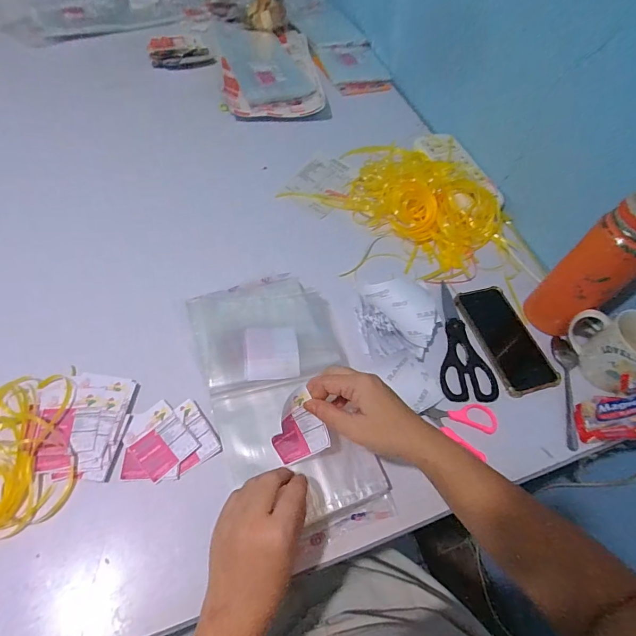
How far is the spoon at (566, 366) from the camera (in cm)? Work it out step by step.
Edges: (558, 336), (577, 450)
True span across the line of sight ~ 15.5 cm
Apparent span = sqrt((577 - 558)**2 + (450 - 336)**2) = 116 px
Focal length ~ 390 px
Depth = focal length * true span / apparent span = 390 * 15.5 / 116 = 52.1 cm
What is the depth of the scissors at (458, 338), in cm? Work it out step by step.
Edges: (440, 286), (499, 396)
True span across the line of sight ~ 17.4 cm
Apparent span = sqrt((499 - 440)**2 + (396 - 286)**2) = 125 px
Depth = focal length * true span / apparent span = 390 * 17.4 / 125 = 54.3 cm
